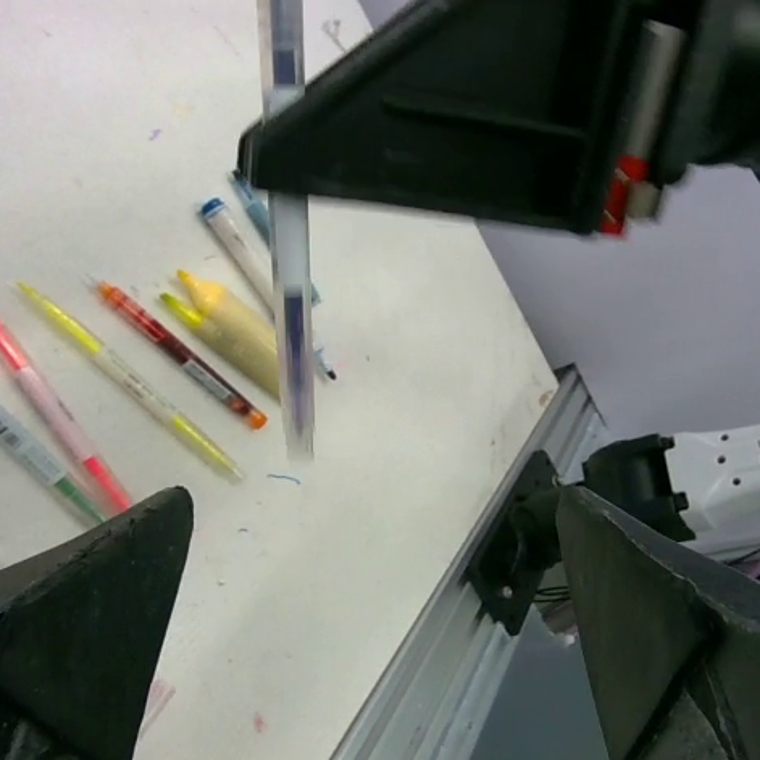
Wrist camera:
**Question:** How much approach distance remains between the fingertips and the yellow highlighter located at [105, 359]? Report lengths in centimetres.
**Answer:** 13.6

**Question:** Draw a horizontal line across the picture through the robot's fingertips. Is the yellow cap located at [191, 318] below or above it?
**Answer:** Above

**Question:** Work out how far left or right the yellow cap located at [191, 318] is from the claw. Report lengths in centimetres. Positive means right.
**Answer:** -11.9

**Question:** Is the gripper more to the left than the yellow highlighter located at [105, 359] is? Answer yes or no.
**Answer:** No

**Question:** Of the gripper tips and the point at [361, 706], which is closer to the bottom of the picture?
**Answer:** The point at [361, 706]

